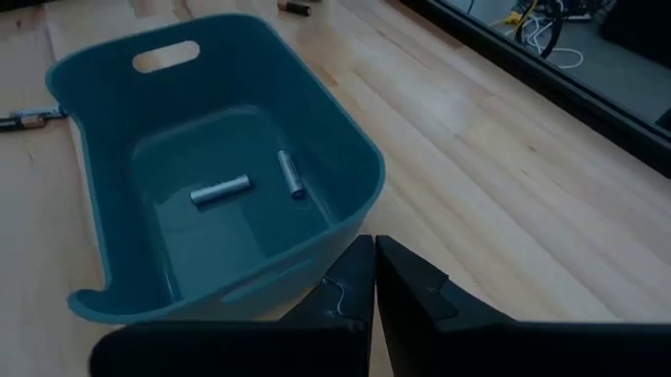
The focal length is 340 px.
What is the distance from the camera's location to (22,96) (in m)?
0.32

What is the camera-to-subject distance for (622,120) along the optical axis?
0.904 ft

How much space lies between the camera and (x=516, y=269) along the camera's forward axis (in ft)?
0.71

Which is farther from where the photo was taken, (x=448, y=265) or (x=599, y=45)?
(x=599, y=45)

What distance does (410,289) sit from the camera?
0.07 metres

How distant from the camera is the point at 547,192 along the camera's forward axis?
0.835 ft

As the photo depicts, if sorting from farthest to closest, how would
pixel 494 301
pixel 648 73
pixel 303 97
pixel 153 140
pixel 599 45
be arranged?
pixel 599 45 → pixel 648 73 → pixel 153 140 → pixel 303 97 → pixel 494 301

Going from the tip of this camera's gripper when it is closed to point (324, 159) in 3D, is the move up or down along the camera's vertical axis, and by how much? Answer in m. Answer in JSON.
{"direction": "up", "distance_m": 0.039}

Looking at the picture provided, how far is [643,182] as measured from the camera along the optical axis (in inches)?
10.24

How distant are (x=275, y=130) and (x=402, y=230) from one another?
13.4cm

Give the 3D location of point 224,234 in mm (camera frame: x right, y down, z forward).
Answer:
(-77, 30, 229)

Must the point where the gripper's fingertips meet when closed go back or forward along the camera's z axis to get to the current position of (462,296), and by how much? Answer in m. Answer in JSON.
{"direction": "back", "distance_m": 0.043}

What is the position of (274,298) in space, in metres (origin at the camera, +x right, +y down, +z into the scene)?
(-0.035, 0.058, 0.183)

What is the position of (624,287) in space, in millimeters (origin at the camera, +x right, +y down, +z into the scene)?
(177, 61, 210)

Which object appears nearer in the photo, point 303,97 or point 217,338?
point 217,338

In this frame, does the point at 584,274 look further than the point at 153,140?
No

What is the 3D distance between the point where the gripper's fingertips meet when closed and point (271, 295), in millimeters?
88

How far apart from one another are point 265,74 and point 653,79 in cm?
224.4

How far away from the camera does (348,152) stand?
7.59 inches

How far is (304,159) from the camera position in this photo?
26.1 cm

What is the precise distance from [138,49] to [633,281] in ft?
1.19

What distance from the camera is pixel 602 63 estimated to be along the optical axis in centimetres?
180.0

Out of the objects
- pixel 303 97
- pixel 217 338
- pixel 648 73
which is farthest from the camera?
pixel 648 73

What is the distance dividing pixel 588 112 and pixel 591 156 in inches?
1.82

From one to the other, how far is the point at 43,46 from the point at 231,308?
0.41 metres

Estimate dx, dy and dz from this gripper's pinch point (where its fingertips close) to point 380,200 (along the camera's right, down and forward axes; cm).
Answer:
(1.9, -1.1, 14.0)

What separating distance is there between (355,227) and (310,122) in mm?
101
